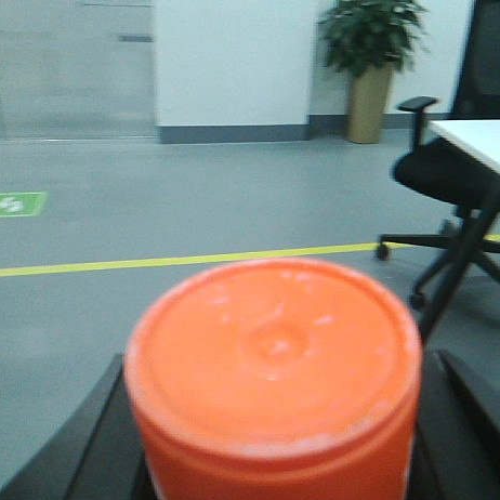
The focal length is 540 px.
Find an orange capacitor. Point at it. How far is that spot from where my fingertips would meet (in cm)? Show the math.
Where the fingertips would meet: at (276, 375), depth ~ 12.0 cm
Orange capacitor: at (275, 368), depth ~ 7.9 cm
Ahead = object depth - fingertip depth = 7.9 - 12.0 = -4.1 cm
Right of the fingertips ~ 0.0 cm
Down from the fingertips ~ -1.1 cm
Total distance = sqrt(ahead**2 + right**2 + down**2) = sqrt((-4.1)**2 + 0.0**2 + (-1.1)**2) = 4.2 cm
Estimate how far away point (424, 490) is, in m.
0.080
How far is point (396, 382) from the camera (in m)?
0.077
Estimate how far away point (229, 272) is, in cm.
9.2
